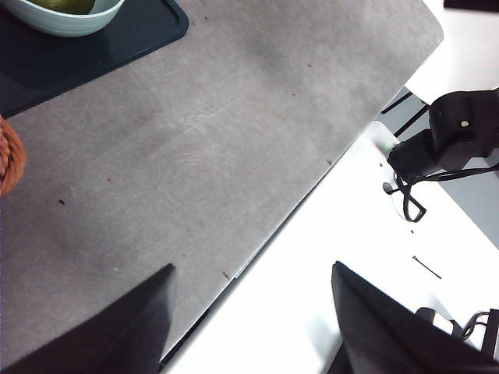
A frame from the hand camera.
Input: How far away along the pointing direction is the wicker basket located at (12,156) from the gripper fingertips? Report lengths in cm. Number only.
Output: 12.3
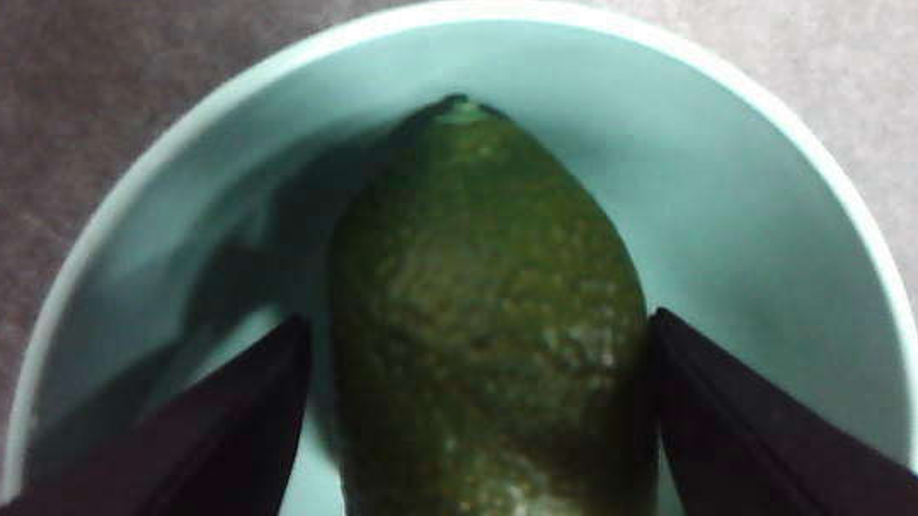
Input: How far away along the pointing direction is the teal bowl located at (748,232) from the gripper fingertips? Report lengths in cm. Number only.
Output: 1.1
